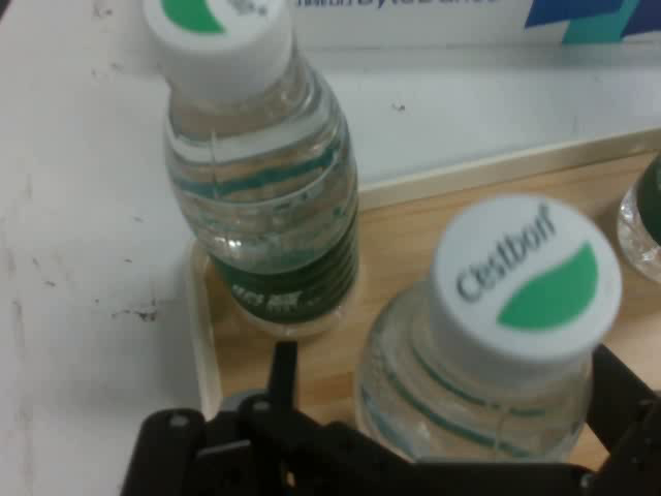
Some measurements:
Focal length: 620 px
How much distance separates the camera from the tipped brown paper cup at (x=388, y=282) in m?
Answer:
I can't tell, because I don't see any tipped brown paper cup.
How far do you reckon the point at (x=166, y=324) is from the point at (x=39, y=156) in m?
Answer:
Roughly 0.124 m.
